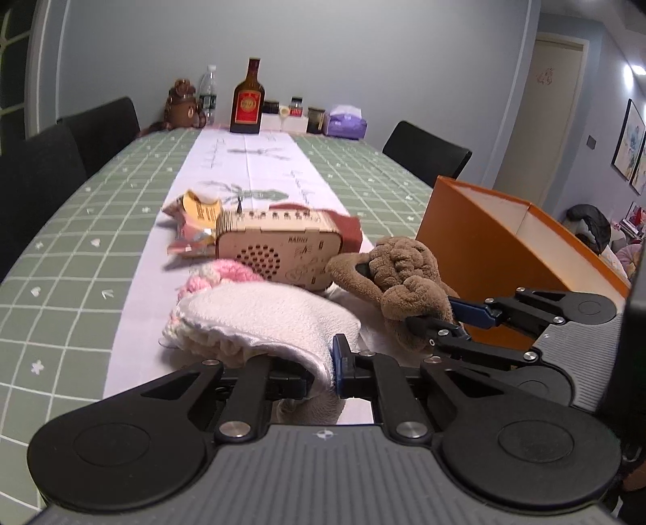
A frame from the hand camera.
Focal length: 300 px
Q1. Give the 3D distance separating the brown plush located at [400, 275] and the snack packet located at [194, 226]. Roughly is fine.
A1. Measured in 3D, the distance from the brown plush located at [400, 275] to the snack packet located at [194, 226] is 8 inches.

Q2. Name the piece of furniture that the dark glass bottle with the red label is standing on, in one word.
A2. Table

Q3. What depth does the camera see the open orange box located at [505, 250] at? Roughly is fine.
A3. Measured from the camera, the open orange box located at [505, 250] is 10 inches away.

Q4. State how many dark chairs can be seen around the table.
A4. Three chairs

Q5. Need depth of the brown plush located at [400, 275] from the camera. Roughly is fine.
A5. Measured from the camera, the brown plush located at [400, 275] is 10 inches away.

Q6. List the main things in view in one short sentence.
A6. A green checked table holds a snack packet, a radio-like box, a white and pink cloth item, a fuzzy brown item, an orange box, bottles and a purple tissue pack, with dark chairs around it and a black gripper in front.

